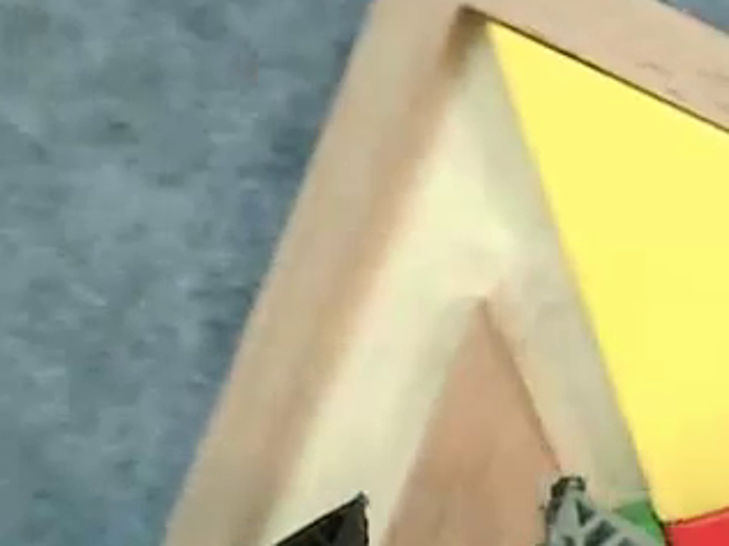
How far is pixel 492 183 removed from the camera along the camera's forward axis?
136 mm

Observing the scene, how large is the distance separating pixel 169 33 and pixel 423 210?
0.040m

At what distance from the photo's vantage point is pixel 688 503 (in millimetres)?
136

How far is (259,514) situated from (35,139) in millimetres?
61

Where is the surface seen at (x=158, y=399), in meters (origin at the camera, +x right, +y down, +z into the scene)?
(-0.031, 0.019, 0.155)

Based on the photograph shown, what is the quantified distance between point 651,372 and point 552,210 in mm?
25

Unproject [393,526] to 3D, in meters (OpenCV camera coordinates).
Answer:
(0.004, 0.037, 0.151)

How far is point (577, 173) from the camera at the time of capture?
0.421ft

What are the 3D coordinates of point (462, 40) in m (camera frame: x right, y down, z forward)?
(0.012, -0.028, 0.130)

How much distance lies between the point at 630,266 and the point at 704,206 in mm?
11

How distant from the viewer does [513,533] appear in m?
0.146

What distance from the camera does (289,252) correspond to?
0.138 meters

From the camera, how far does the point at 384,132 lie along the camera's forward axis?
132mm

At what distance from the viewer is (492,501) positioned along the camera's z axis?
14.6 centimetres

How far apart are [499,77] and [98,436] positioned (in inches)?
3.14

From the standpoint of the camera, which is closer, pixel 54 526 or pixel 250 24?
pixel 250 24

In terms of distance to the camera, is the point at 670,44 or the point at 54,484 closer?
the point at 670,44

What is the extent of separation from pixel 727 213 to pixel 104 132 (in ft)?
0.270

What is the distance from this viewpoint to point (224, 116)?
0.142 m

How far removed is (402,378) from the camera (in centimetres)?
14.5

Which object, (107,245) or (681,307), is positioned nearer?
(681,307)
